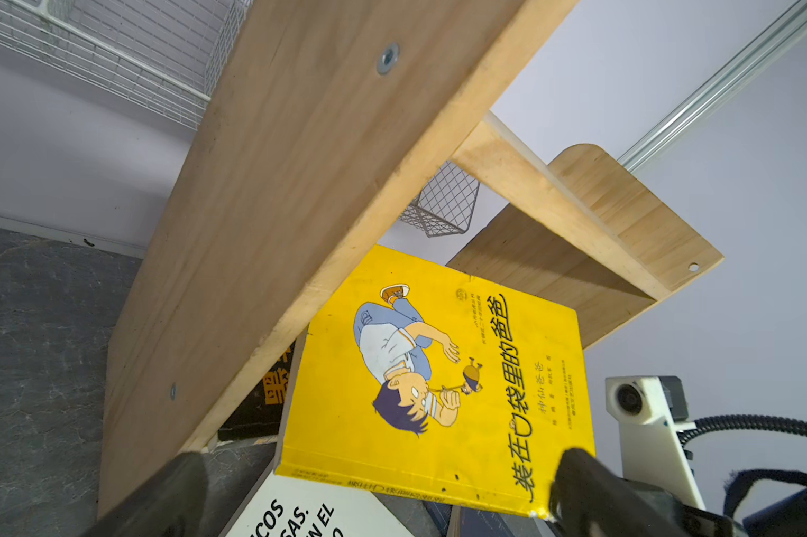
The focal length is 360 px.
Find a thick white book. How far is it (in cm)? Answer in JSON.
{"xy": [310, 535], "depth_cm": 38.1}
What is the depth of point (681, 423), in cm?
26.1
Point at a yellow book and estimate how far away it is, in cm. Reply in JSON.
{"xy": [437, 405], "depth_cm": 22.3}
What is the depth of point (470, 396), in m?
0.235
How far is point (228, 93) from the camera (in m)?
0.235
